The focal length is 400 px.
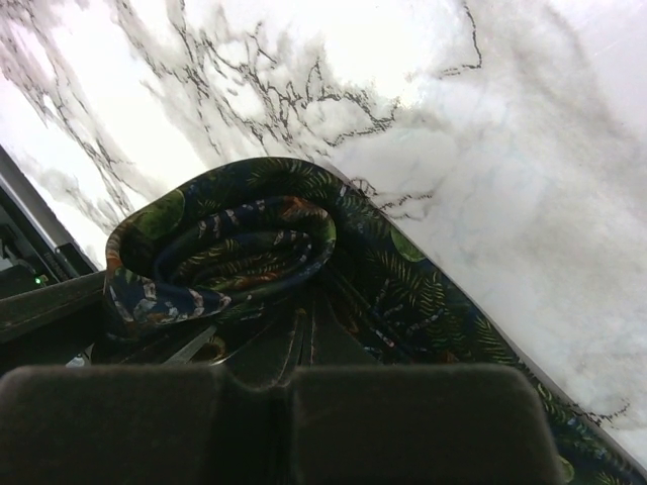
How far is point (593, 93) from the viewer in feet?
0.275

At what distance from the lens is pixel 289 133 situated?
0.135 metres

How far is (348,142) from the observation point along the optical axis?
0.403 feet

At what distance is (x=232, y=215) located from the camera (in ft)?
0.363

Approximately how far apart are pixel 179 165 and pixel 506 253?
5.45 inches

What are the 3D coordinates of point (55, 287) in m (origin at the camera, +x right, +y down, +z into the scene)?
(-0.059, 0.009, 0.085)

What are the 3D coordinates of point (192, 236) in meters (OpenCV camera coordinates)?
(-0.034, -0.002, 0.101)

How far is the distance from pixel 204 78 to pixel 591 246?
0.448 feet

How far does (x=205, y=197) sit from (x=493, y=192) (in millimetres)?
76

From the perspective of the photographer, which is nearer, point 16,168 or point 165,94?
point 165,94

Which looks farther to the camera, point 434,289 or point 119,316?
point 434,289

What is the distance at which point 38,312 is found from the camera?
7.9 cm

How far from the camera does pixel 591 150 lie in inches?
3.45

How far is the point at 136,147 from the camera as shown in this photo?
0.190 meters

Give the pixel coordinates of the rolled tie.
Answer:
(233, 248)

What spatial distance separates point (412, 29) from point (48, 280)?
13.34 inches

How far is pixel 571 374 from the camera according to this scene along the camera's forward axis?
110 millimetres
